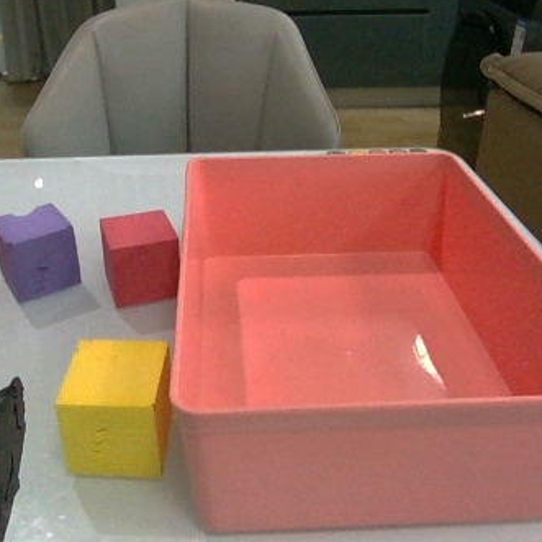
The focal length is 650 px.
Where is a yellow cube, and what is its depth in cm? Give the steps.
Position in the image: (115, 408)
Endpoints: (113, 339), (113, 477)
Apparent size = 477 - 339 = 138 px
True size ≈ 8.6 cm
Depth = focal length * true size / apparent size = 650 * 8.6 / 138 = 40.5 cm
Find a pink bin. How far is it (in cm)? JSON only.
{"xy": [393, 478], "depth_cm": 34.8}
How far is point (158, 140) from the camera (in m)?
1.10
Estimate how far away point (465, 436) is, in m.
0.33
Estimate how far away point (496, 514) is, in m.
0.37
